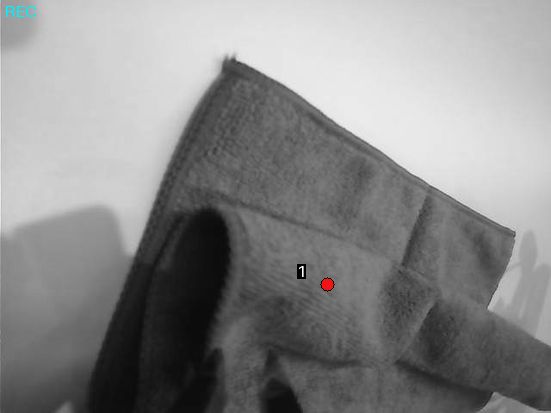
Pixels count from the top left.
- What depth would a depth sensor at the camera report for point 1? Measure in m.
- 0.161 meters.
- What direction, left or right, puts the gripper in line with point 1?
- Right.
